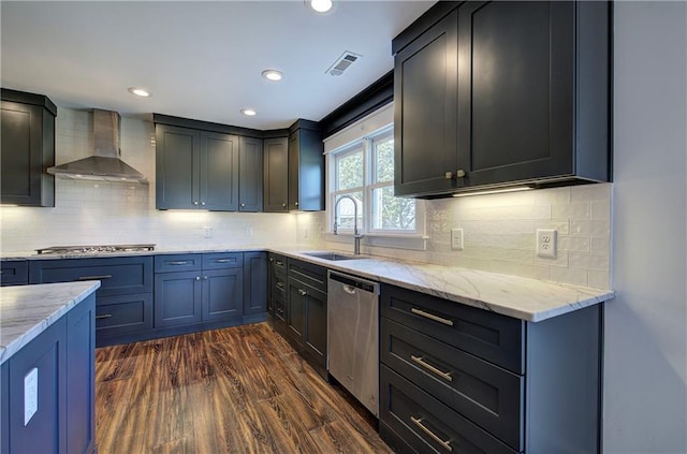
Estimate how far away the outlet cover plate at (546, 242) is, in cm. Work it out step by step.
Edges: (546, 229), (546, 258)
Physical span ≈ 14.2 cm
Span in the image = 258 - 229 = 29 px
Focal length ≈ 300 px
Depth = focal length * physical span / span in the image = 300 * 14.2 / 29 = 146.9 cm
